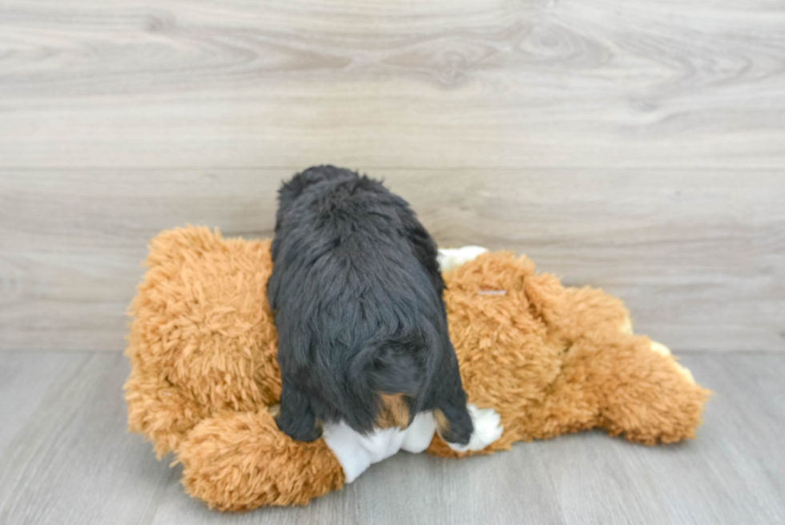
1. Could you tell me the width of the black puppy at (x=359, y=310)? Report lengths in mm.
143 millimetres
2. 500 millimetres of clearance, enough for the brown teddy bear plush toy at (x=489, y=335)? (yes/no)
yes
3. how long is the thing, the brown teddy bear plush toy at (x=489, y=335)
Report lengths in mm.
566 millimetres
